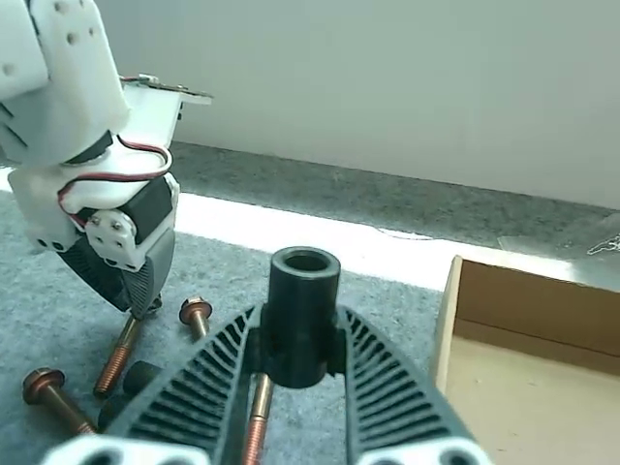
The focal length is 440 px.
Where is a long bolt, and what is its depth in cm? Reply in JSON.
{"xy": [114, 365], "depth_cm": 24.7}
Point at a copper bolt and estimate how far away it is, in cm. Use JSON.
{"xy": [44, 383], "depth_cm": 23.0}
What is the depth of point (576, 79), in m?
0.380
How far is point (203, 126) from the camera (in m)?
0.509
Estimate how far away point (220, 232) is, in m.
0.373
